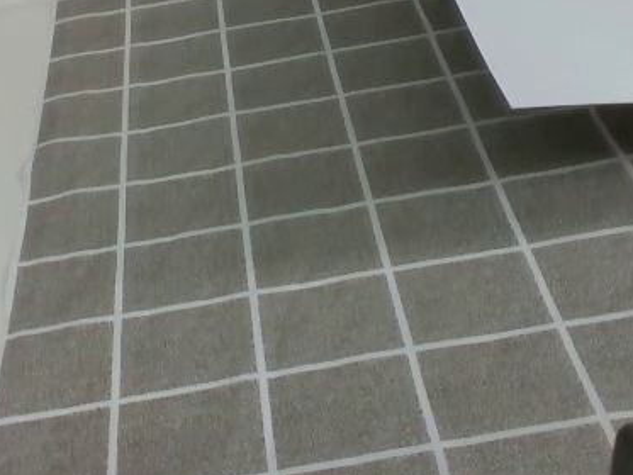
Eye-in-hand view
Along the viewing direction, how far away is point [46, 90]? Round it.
52 cm
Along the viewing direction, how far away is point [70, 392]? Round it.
36 cm
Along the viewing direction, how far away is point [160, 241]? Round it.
41 cm
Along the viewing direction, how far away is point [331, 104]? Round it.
48 cm
